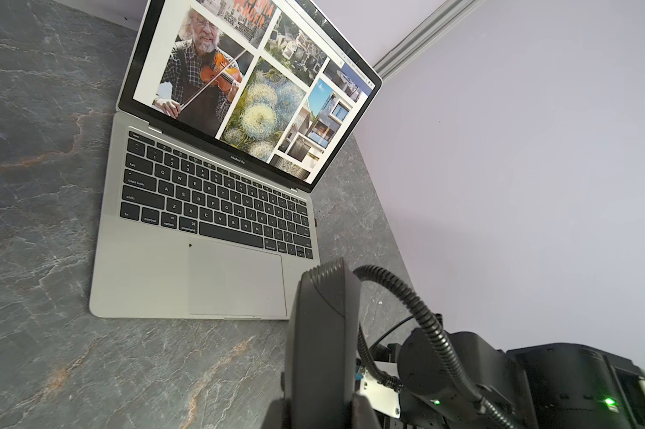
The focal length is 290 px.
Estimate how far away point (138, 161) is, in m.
0.319
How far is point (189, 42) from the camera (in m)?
0.308
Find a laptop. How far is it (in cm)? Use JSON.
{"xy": [249, 88], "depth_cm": 36.5}
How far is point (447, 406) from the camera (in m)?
0.195
